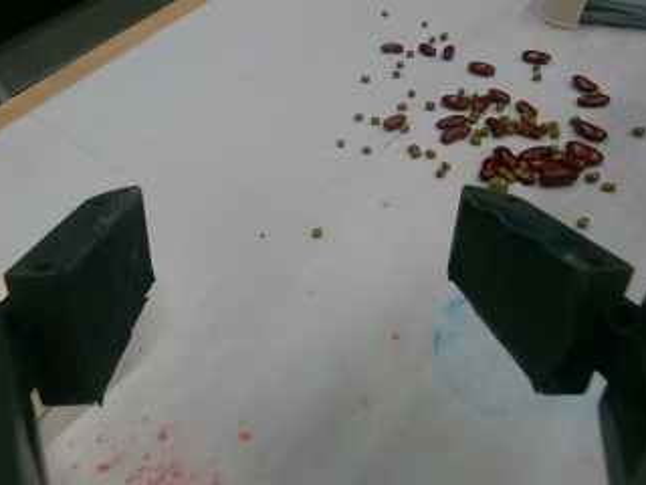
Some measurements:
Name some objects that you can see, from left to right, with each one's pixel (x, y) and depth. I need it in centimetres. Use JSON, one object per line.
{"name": "red kidney bean", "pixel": [396, 122], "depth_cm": 25.3}
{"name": "red kidney bean", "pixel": [451, 122], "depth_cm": 24.3}
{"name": "red kidney bean", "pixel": [453, 102], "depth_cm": 25.4}
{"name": "red kidney bean", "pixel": [455, 134], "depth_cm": 23.7}
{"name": "red kidney bean", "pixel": [479, 67], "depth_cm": 26.8}
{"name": "red kidney bean", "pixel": [489, 168], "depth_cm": 21.5}
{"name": "red kidney bean", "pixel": [497, 95], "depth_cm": 24.8}
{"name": "red kidney bean", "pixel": [503, 154], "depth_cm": 21.7}
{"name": "red kidney bean", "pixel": [533, 132], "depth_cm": 22.4}
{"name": "red kidney bean", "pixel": [540, 57], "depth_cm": 26.3}
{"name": "red kidney bean", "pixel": [556, 176], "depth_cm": 20.0}
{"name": "red kidney bean", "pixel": [580, 81], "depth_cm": 24.2}
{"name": "red kidney bean", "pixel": [582, 150], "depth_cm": 20.7}
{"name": "red kidney bean", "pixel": [586, 100], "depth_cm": 23.2}
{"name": "red kidney bean", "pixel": [588, 130], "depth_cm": 21.6}

